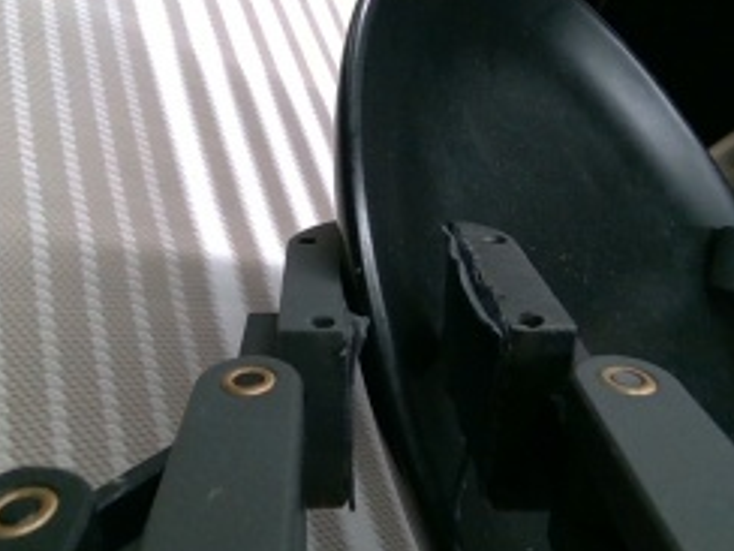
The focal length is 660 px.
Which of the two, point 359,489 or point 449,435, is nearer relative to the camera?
point 449,435

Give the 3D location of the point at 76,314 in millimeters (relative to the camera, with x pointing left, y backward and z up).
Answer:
(76, -167, -10)

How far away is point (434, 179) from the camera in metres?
0.165

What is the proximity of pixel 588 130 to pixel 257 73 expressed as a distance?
0.478 ft

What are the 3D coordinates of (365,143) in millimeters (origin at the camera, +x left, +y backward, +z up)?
(0, -108, 22)

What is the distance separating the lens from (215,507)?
0.180 ft

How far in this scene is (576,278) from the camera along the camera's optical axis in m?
0.187

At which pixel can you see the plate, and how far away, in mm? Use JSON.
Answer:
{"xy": [545, 185], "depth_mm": 195}

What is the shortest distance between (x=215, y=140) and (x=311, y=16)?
0.143 meters

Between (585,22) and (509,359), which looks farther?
(585,22)

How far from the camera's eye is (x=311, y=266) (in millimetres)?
95

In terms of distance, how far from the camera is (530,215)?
7.32 inches

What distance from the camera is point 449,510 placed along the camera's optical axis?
8.7 centimetres

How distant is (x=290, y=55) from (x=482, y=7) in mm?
136

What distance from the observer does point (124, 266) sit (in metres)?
0.185

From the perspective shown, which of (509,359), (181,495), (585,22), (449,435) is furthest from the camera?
(585,22)

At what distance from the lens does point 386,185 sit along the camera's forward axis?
0.139 metres

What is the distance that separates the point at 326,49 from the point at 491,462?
29.6 cm
